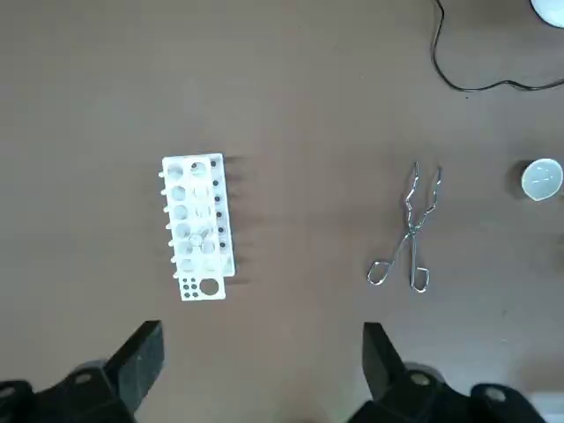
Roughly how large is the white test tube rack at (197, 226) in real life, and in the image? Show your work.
Physical size ≈ 22.5 cm
Edge pixels: (190, 155), (206, 300)
Size in the image = √((206 - 190)² + (300 - 155)²) = 146 px
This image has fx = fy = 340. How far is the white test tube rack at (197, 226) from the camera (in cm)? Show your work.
Depth = focal length · physical size / size in the image = 340 · 22.5 / 146 = 52.4 cm
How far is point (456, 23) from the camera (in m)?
0.523
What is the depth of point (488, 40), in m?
0.527
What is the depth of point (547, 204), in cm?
58.4
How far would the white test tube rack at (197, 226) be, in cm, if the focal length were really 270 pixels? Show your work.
Depth = focal length · physical size / size in the image = 270 · 22.5 / 146 = 41.6 cm
